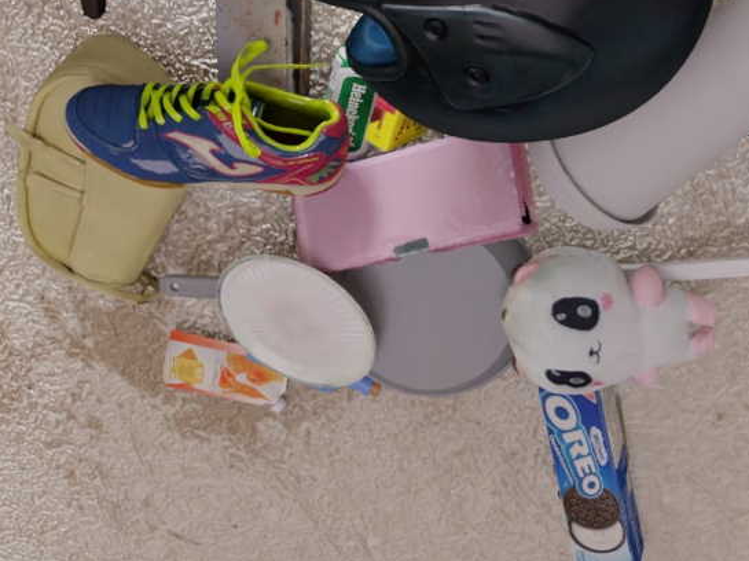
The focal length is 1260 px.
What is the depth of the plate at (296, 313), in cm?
112.1
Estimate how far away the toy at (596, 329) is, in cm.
106.5
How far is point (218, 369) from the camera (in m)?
1.23
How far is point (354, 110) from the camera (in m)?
1.06
